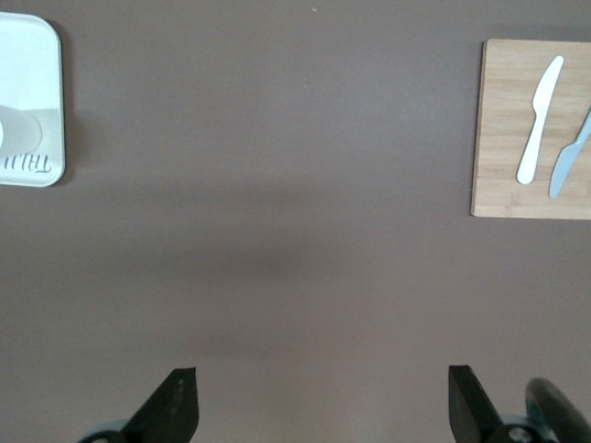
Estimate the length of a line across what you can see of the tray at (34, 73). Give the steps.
Real span ≈ 22.1 cm
Edges: (30, 15), (30, 186)
Span in the image = 186 − 15 = 171 px
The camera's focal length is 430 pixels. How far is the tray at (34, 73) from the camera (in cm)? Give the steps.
Distance from the camera = focal length × real span ÷ span in the image = 430 × 22.1 ÷ 171 = 55.6 cm
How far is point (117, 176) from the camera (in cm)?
58.8
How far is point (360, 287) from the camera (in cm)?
62.6
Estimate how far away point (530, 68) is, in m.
0.570
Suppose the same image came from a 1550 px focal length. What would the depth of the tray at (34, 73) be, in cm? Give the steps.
Distance from the camera = focal length × real span ÷ span in the image = 1550 × 22.1 ÷ 171 = 200.3 cm
